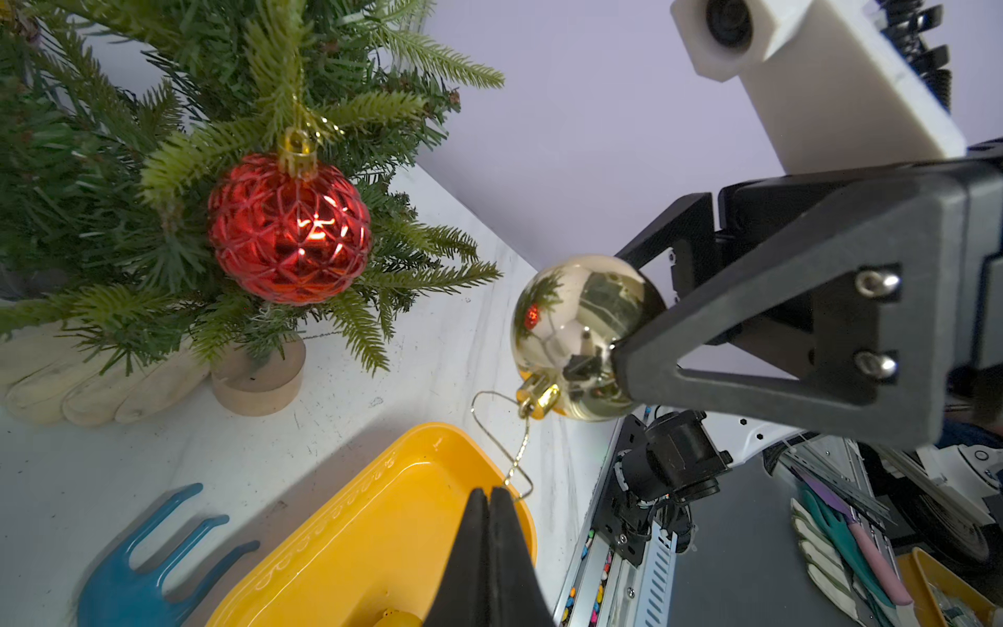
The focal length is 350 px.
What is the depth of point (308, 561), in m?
0.30
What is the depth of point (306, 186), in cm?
12.0
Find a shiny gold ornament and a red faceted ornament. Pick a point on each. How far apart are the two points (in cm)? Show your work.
Shiny gold ornament: at (586, 301), depth ≈ 11.2 cm
Red faceted ornament: at (290, 236), depth ≈ 11.8 cm
Offset across the image ≈ 10.0 cm
Depth offset = 11.8 − 11.2 = 0.6 cm
Distance = √(offset across the image² + depth offset²) = √(10.0² + 0.6²) = 10.0 cm
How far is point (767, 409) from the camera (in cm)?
10.0
